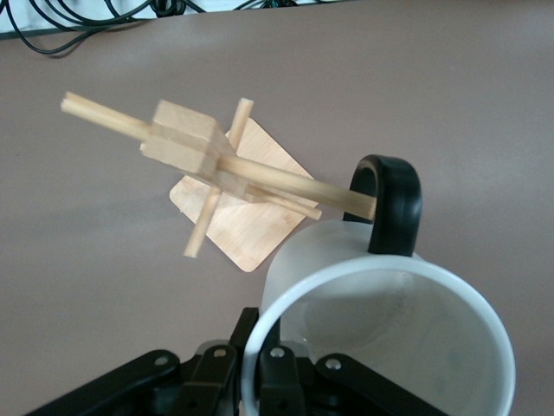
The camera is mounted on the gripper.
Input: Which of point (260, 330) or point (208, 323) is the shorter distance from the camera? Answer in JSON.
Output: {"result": "point (260, 330)"}
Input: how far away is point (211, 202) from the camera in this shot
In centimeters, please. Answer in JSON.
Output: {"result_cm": 25.1}
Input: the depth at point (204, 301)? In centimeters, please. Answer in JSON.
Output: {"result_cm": 47.4}
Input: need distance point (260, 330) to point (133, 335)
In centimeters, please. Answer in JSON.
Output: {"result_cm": 42.4}
